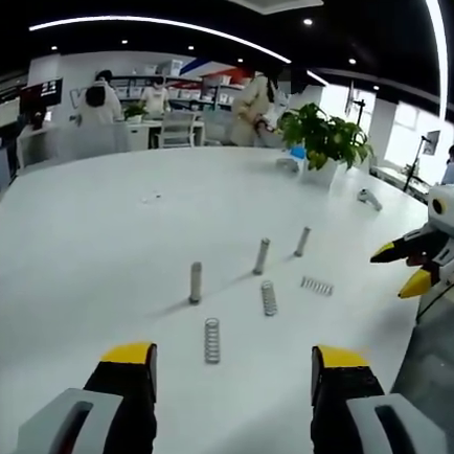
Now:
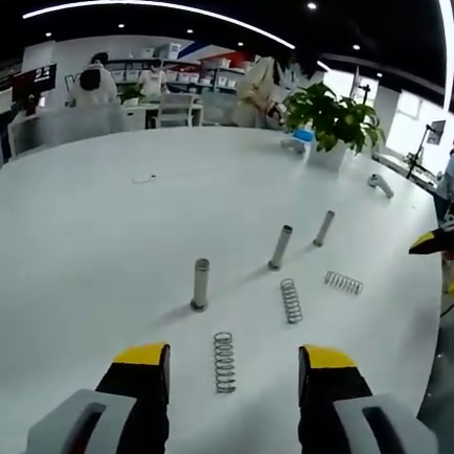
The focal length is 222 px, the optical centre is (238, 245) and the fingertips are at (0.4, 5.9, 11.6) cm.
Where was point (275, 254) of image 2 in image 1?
[257, 262]
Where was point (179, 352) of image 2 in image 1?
[175, 339]
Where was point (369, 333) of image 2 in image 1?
[337, 326]
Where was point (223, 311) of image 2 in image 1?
[213, 304]
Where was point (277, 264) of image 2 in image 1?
[260, 270]
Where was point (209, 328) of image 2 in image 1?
[202, 317]
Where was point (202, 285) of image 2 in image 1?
[196, 283]
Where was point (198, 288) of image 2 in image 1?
[193, 286]
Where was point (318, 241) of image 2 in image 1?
[298, 252]
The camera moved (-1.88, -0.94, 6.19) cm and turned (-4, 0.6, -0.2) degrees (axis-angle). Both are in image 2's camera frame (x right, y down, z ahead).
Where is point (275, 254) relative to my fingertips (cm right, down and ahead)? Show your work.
Same point in image 1: (257, 262)
Lens distortion: small
Corrected for the turn = (257, 262) rotated by (4, -0.6, 0.2) degrees = (255, 247)
Shift in x = 255 - 275 = -20 px
Pixels from centre = 255 - 238 = 17 px
Depth = (focal length * move right - pixels from centre * move ahead) / shift = (222 * (-1.88) - 17 * 6.19) / (-20) = (-417.36 - 105.23) / (-20) = -522.59 / (-20) = 26.1 cm
Right of the camera ≈ 4.5 cm
Down from the camera ≈ 1.1 cm
Offset = (right, down, depth) - fingertips = (4.5, 1.1, 26.1) - (0.4, 5.9, 11.6) = (4.1, -4.8, 14.5) cm
Between the fingers? no
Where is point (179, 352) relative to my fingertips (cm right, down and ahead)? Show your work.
Same point in image 1: (175, 339)
Lens distortion: too large to triangulate
Estimated depth ≈ 16.6 cm
Right of the camera ≈ -4.9 cm
Down from the camera ≈ 8.9 cm
Offset = (right, down, depth) - fingertips = (-4.9, 8.9, 16.6) - (0.4, 5.9, 11.6) = (-5.3, 3.0, 5.0) cm
Between the fingers? no
